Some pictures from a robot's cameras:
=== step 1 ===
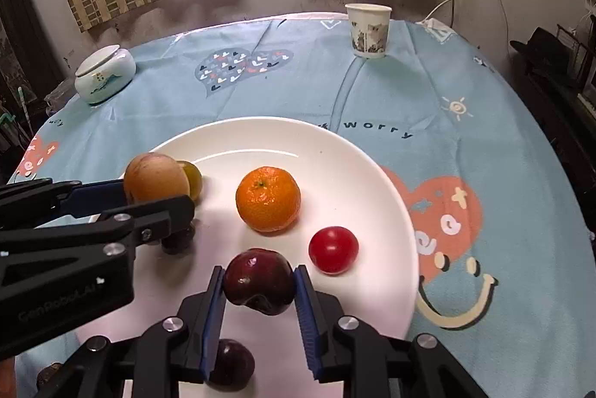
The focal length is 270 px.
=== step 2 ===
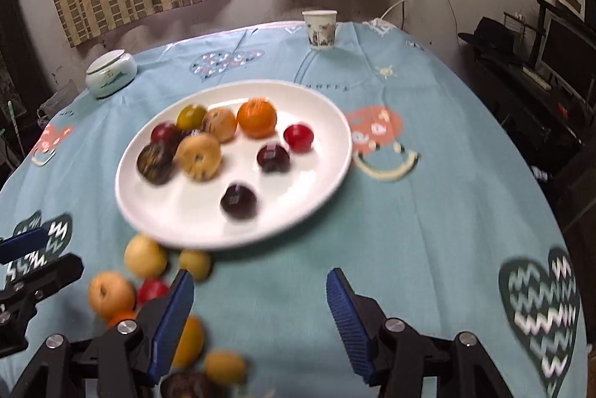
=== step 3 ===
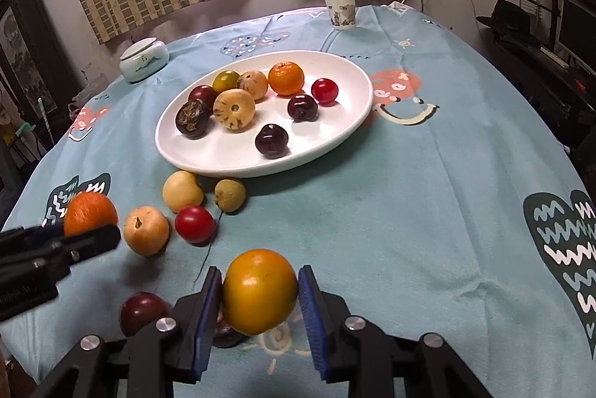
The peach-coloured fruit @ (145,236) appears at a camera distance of 20.8 centimetres.
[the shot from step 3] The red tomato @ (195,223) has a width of 3.5 centimetres.
